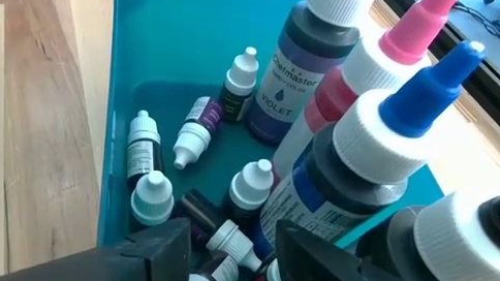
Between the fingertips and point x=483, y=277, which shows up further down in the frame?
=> In the frame, point x=483, y=277 appears further down.
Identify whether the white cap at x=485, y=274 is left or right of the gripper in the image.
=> Looks like right.
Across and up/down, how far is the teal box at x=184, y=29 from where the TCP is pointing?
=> 23 mm left and 67 mm up should do it.
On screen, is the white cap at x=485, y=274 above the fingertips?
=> No.
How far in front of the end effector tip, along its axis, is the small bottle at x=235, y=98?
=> Estimated 104 mm.
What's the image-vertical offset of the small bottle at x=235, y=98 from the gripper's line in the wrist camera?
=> Move 29 mm up.
